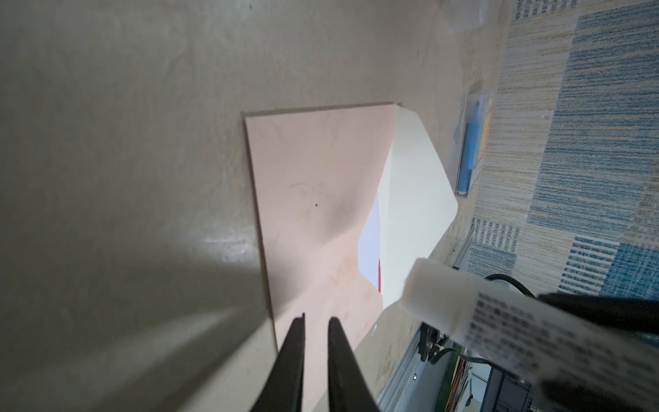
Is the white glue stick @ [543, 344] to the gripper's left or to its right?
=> Right
